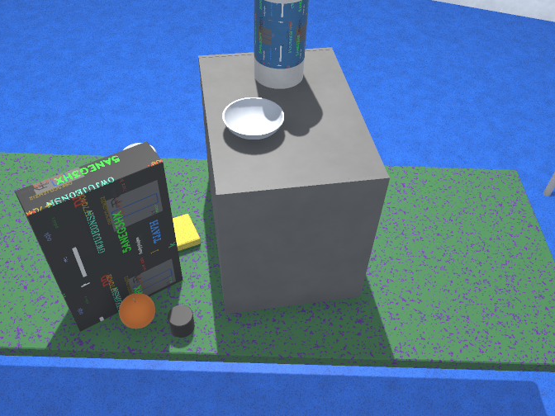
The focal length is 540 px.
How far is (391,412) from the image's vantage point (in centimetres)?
159.6

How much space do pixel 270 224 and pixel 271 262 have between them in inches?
3.79

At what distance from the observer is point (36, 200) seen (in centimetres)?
75.3

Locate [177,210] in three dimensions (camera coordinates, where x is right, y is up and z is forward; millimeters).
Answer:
(-215, -4, 1163)

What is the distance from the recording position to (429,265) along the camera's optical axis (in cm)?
108.2

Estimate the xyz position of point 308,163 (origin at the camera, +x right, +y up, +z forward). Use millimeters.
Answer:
(47, 66, 814)

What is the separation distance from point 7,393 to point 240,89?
1.24 m

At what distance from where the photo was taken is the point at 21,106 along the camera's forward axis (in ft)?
8.33

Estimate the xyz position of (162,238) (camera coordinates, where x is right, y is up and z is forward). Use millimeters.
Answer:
(-197, -53, 928)

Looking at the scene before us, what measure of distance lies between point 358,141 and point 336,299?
0.32 metres

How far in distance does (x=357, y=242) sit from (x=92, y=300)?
458 mm

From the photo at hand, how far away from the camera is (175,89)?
2664 mm

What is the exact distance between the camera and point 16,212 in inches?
45.07

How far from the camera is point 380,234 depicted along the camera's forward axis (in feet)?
3.72

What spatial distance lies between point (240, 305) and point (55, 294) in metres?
0.35

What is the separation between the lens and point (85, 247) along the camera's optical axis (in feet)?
2.74

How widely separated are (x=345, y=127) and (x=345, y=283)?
28.8 centimetres

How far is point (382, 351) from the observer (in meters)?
0.95
